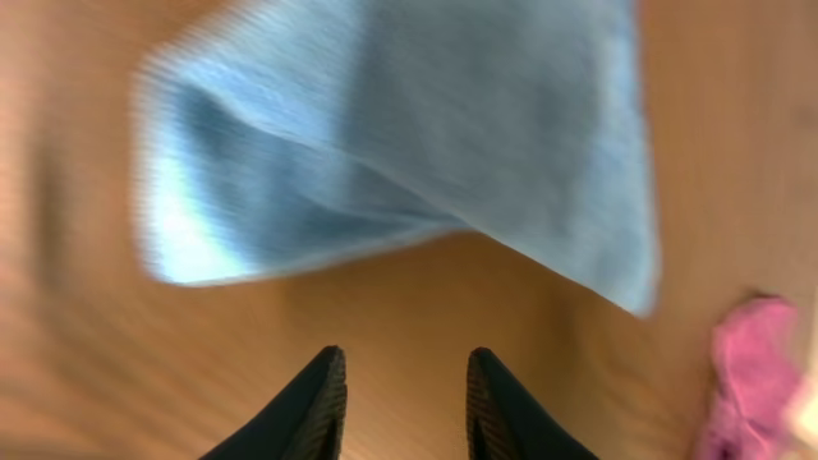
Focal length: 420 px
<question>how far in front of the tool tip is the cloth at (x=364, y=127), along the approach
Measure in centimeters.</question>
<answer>7.4</answer>
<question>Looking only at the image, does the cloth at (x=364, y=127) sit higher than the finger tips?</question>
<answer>yes</answer>
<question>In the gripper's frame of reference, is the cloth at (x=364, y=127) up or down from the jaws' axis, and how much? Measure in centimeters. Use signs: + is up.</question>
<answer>4.3</answer>
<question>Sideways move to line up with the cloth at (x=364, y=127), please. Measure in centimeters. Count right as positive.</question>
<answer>-1.4</answer>
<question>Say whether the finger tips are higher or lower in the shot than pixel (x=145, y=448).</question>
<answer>higher</answer>
